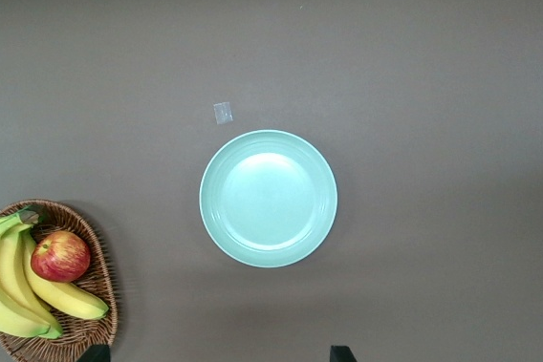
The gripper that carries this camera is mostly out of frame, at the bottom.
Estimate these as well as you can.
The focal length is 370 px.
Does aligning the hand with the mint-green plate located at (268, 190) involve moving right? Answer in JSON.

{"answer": true}

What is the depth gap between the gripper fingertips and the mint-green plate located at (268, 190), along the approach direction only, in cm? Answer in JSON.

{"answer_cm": 39.0}

